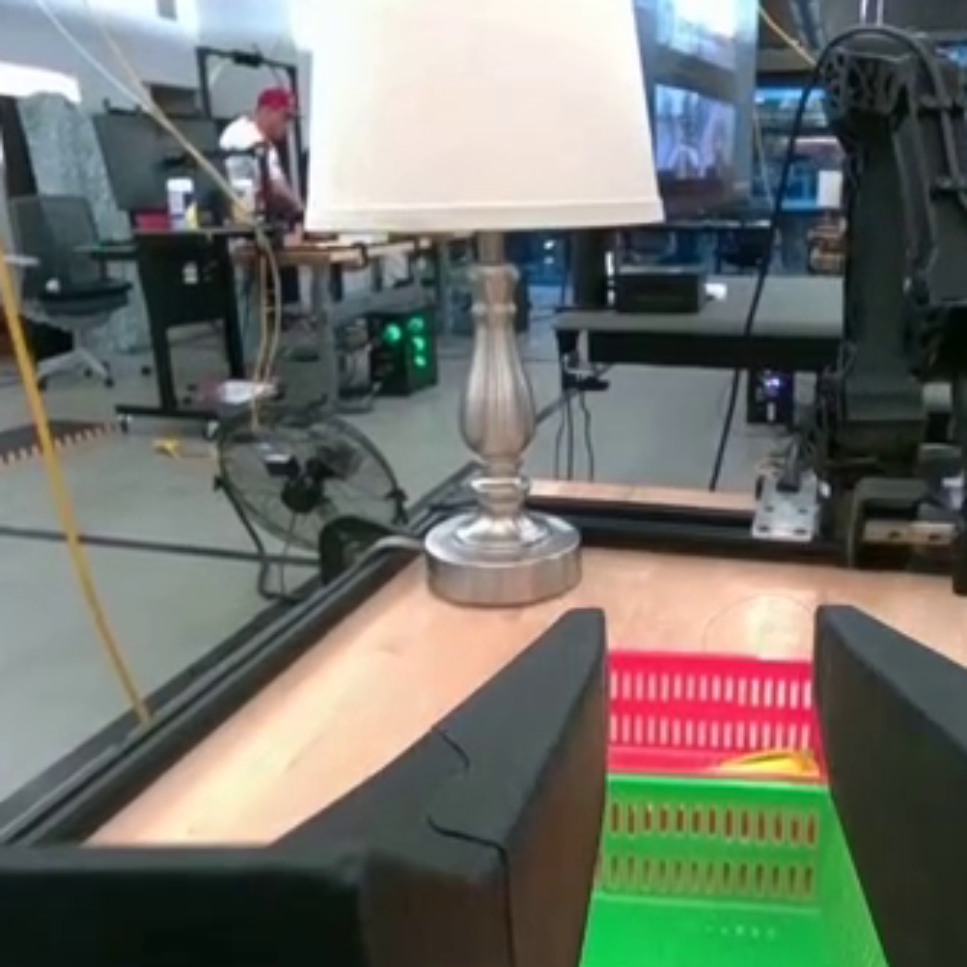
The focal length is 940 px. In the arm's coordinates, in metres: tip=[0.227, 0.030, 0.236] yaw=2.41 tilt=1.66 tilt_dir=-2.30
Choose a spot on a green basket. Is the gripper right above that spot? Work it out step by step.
Green basket: at (731, 904)
Where the gripper would land: below the picture
Error right in the picture: about 0.041 m
Error up in the picture: about 0.248 m
Picture right, in the arm's axes = (cos(yaw), sin(yaw)) = (cos(2.41), sin(2.41)) = (-0.744, 0.668)
Picture up, in the arm's axes = (-sin(yaw), cos(yaw)) = (-0.668, -0.744)
Move = error right * picture right + error up * picture up = 0.041 * (-0.744, 0.668) + 0.248 * (-0.668, -0.744) = (-0.196, -0.157) m
Goal = tip + move = (0.227, 0.030) + (-0.196, -0.157) = (0.031, -0.127) m
Length of the move = sqrt((-0.196)^2 + (-0.157)^2) = 0.251 m
Lined up (within 0.02 m)? 0.251 >= 0.02, so no
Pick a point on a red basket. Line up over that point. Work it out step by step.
Red basket: at (710, 710)
Where the gripper would land: below the picture
Error right in the picture: about 0.044 m
Error up in the picture: about 0.382 m
Picture right, in the arm's axes = (cos(yaw), sin(yaw)) = (cos(2.41), sin(2.41)) = (-0.744, 0.668)
Picture up, in the arm's axes = (-sin(yaw), cos(yaw)) = (-0.668, -0.744)
Move = error right * picture right + error up * picture up = 0.044 * (-0.744, 0.668) + 0.382 * (-0.668, -0.744) = (-0.288, -0.255) m
Goal = tip + move = (0.227, 0.030) + (-0.288, -0.255) = (-0.061, -0.225) m
Length of the move = sqrt((-0.288)^2 + (-0.255)^2) = 0.385 m
Lined up already (within 0.02 m)? 0.385 >= 0.02, so no
